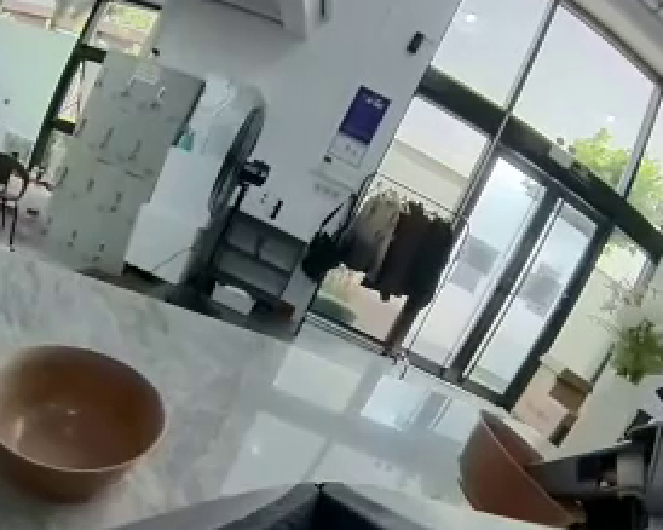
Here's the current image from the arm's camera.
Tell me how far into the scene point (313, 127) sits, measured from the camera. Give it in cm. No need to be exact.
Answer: 313 cm
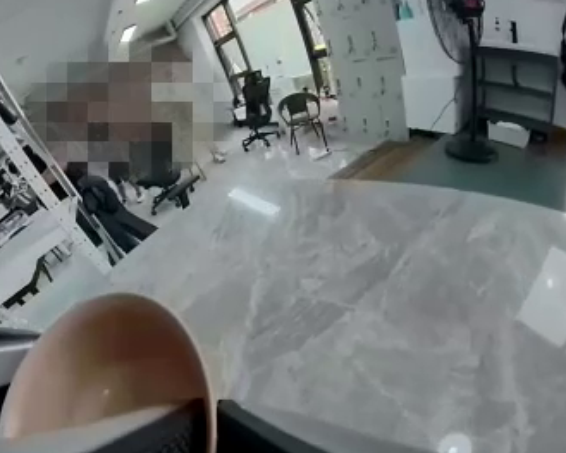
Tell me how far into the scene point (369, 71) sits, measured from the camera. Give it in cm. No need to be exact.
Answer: 262 cm
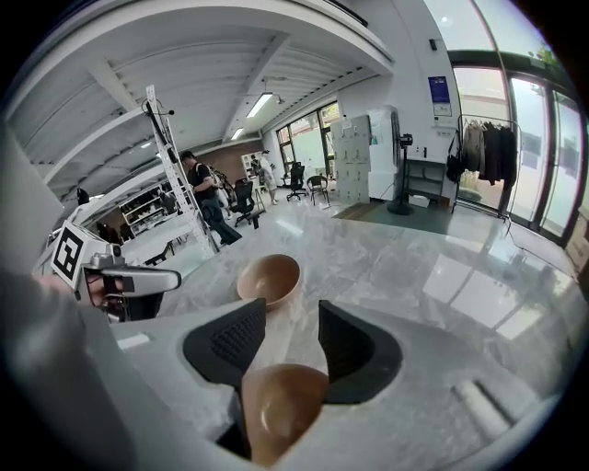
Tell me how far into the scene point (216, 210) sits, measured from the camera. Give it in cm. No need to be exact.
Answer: 104 cm
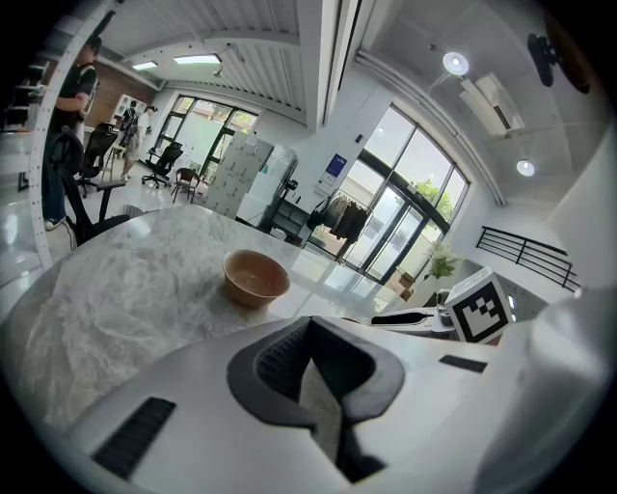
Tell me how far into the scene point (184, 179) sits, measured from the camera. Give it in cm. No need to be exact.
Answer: 243 cm
